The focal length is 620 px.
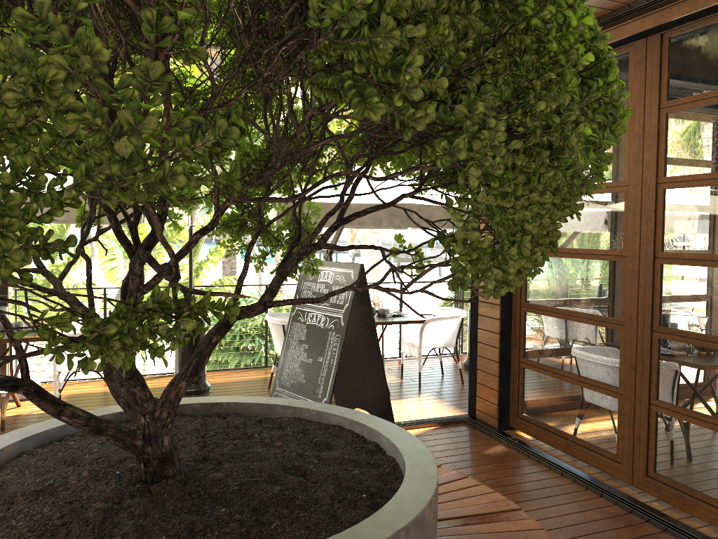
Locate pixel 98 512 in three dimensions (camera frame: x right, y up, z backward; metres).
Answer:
(-0.72, -0.70, -1.71)

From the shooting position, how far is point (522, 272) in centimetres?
135

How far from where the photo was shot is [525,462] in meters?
4.43

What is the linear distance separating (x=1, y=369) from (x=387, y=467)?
517cm

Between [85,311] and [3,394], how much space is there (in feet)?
14.5

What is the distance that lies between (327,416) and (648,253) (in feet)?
7.70

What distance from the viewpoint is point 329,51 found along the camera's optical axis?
2.99 feet

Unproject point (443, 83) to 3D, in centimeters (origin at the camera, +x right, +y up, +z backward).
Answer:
(12, 24, -87)

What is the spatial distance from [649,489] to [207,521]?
124 inches

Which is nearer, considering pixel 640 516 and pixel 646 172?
pixel 640 516

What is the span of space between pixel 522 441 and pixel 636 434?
3.38ft

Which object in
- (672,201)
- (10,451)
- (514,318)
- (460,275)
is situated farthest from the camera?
(514,318)

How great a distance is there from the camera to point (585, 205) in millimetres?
4350

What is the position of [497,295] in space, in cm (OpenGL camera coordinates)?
(31, -8, -138)

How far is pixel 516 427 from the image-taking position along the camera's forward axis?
16.6 feet

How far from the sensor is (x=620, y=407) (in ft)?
13.3

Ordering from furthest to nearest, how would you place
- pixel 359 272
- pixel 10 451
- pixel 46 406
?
pixel 359 272 > pixel 10 451 > pixel 46 406

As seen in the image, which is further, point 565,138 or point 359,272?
point 359,272

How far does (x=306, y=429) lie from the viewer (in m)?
2.54

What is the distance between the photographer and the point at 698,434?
3.53 metres

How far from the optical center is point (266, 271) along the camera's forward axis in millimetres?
61437

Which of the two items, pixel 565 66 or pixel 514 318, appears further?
pixel 514 318

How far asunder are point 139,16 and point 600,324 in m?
3.83
